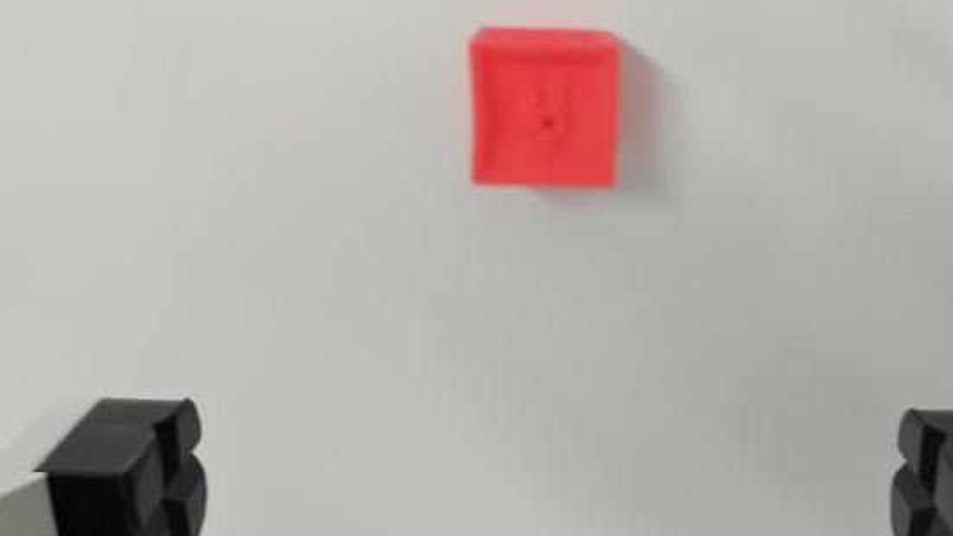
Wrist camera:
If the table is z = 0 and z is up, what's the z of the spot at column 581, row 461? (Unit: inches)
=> Around 0.0 in
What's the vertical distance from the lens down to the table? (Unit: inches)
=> Around 14.2 in
